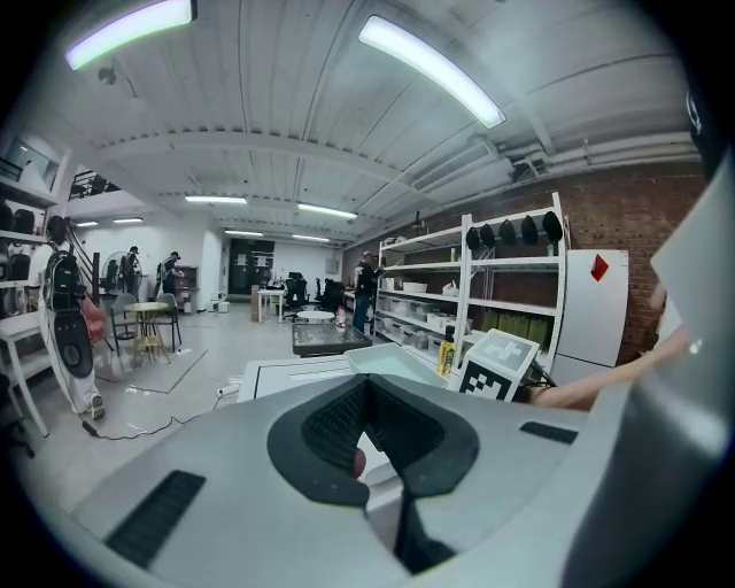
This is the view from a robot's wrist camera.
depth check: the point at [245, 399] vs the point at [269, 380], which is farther point at [269, 380]
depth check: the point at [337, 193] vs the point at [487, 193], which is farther point at [337, 193]
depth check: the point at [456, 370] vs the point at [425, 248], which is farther point at [425, 248]
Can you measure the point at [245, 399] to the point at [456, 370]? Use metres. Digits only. 0.79
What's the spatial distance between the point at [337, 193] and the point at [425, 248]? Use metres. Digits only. 2.15
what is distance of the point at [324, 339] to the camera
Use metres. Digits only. 1.37
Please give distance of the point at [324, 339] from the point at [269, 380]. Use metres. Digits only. 0.87
